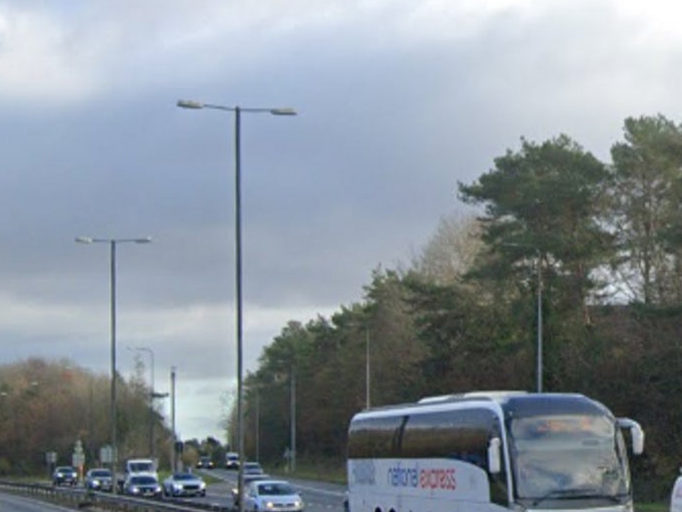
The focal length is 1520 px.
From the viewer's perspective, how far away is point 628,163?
2691 inches

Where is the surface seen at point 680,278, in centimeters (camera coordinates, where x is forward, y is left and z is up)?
(5881, -1317, -89)

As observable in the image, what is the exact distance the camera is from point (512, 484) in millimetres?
26058

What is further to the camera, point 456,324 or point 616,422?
point 456,324

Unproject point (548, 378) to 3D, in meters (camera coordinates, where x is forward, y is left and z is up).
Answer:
(66.97, -9.20, -5.42)

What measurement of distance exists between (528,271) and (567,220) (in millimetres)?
2933

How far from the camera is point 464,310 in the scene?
76164 millimetres

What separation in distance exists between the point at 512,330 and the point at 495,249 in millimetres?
8890

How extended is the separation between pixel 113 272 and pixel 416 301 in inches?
942

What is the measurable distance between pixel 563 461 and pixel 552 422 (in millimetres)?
751

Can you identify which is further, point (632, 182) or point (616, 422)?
point (632, 182)

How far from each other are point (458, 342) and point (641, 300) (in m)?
14.7

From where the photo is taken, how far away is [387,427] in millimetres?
34871

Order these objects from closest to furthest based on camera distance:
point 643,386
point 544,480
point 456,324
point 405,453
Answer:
point 544,480
point 405,453
point 643,386
point 456,324

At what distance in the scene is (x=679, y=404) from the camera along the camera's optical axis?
5893 centimetres

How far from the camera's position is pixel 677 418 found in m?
59.0

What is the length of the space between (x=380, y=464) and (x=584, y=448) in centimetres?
935

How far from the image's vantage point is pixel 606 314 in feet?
227

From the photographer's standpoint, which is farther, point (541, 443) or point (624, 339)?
point (624, 339)

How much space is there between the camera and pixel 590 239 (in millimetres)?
66100

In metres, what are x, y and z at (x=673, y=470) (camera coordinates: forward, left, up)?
(58.66, -12.94, -8.33)

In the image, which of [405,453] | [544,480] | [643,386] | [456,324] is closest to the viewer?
[544,480]

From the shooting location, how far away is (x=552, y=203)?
6539 centimetres
